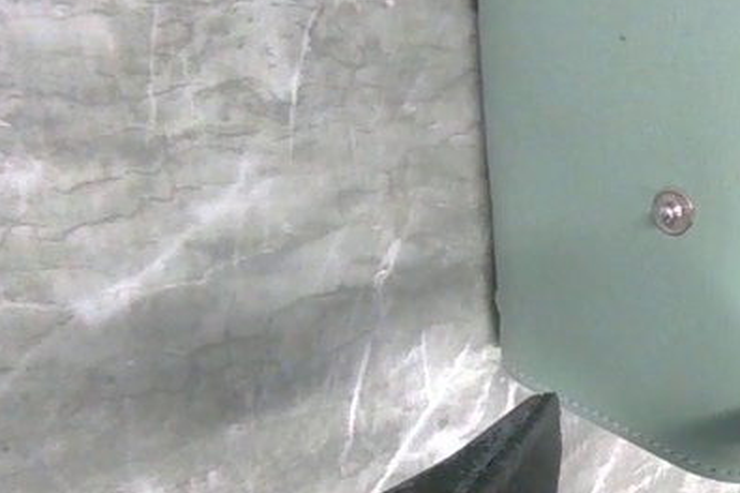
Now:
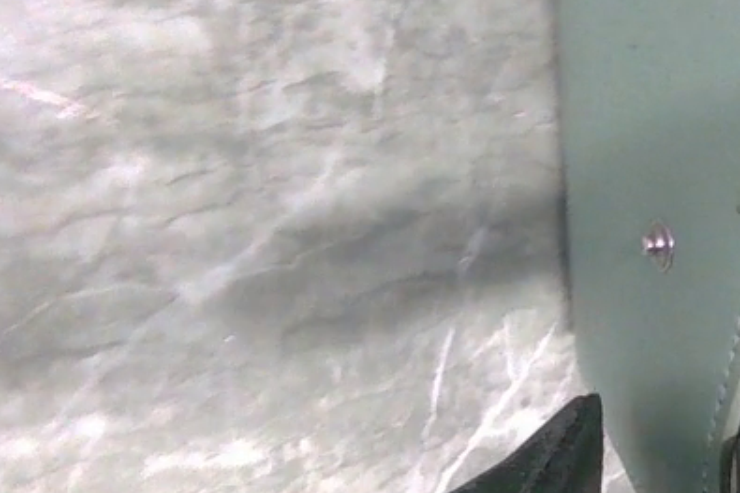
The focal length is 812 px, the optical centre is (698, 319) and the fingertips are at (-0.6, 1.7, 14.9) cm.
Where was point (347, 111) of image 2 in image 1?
[261, 118]
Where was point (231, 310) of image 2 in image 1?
[134, 330]
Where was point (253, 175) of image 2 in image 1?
[162, 183]
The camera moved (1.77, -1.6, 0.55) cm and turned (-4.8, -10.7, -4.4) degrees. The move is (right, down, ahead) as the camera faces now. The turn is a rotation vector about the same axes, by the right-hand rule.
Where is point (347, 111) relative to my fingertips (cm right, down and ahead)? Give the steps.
Same point in image 1: (261, 118)
Lens distortion: small
Without the rotation = (261, 118) rotated by (4.8, 10.7, 4.4) degrees = (450, 36)
Shift in x = 450 - 347 = 103 px
Pixels from centre = 450 - 698 = -248 px
Depth = (focal length · move right - pixels from centre · move ahead) / shift = (812 · 1.77 - (-248) · 0.55) / 103 = (1437.24 - (-136.4)) / 103 = 1573.64 / 103 = 15.3 cm
Right of the camera = (x - centre x) · depth / focal length = (347 - 698) · 15.3 / 812 = -6.6 cm
Down from the camera = (y - centre y) · depth / focal length = (111 - 319) · 15.3 / 812 = -3.9 cm
Offset = (right, down, depth) - fingertips = (-6.6, -3.9, 15.3) - (-0.6, 1.7, 14.9) = (-6.0, -5.6, 0.4) cm
Would the fingertips close on that exact spot? no
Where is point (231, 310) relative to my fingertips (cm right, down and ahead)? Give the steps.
Same point in image 1: (134, 330)
Lens distortion: small
Without the rotation = (134, 330) rotated by (4.8, 10.7, 4.4) degrees = (336, 230)
Shift in x = 336 - 231 = 105 px
Pixels from centre = 336 - 698 = -362 px
Depth = (focal length · move right - pixels from centre · move ahead) / shift = (812 · 1.77 - (-362) · 0.55) / 105 = (1437.24 - (-199.1)) / 105 = 1636.34 / 105 = 15.6 cm
Right of the camera = (x - centre x) · depth / focal length = (231 - 698) · 15.6 / 812 = -9.0 cm
Down from the camera = (y - centre y) · depth / focal length = (310 - 319) · 15.6 / 812 = -0.2 cm
Offset = (right, down, depth) - fingertips = (-9.0, -0.2, 15.6) - (-0.6, 1.7, 14.9) = (-8.4, -1.9, 0.7) cm
Would the fingertips close on that exact spot? no
